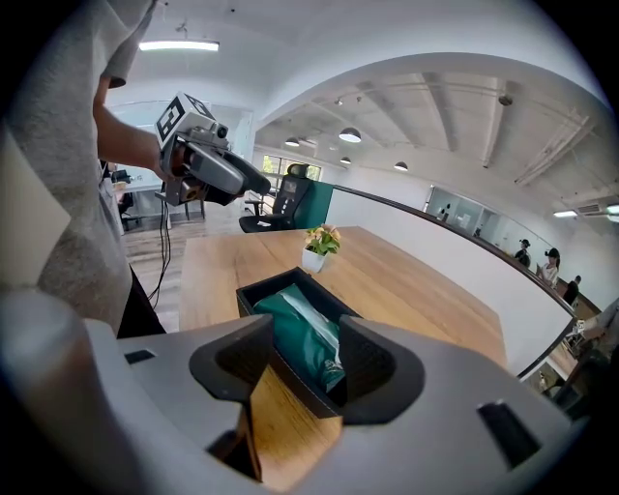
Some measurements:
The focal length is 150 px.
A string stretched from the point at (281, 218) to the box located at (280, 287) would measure 1.3 meters.
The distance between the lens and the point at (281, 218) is 1.5 meters.
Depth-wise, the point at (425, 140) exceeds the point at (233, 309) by 3.2 meters.
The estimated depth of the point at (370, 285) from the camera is 0.4 meters.
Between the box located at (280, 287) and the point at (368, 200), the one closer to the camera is the box located at (280, 287).
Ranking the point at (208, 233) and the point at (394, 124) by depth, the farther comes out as the point at (394, 124).
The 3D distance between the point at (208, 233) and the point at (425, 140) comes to 6.5 meters.
